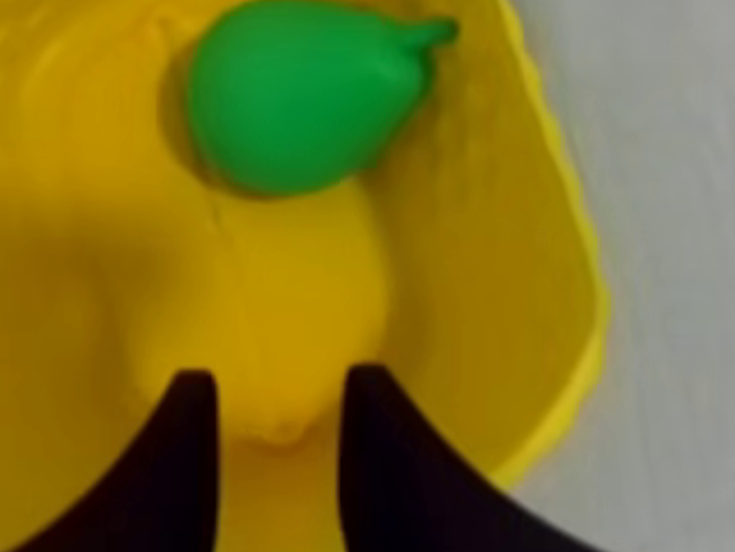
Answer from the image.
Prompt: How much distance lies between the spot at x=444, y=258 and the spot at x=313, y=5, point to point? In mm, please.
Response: About 94 millimeters

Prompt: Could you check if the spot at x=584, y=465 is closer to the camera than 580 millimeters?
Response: Yes

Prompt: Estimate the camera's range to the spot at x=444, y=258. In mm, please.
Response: About 296 millimeters

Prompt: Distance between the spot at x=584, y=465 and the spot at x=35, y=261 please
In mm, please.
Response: About 209 millimeters

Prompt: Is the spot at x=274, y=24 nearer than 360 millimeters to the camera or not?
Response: Yes

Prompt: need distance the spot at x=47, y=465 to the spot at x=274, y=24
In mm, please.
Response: About 147 millimeters

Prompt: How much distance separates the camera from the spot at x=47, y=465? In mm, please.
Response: About 247 millimeters

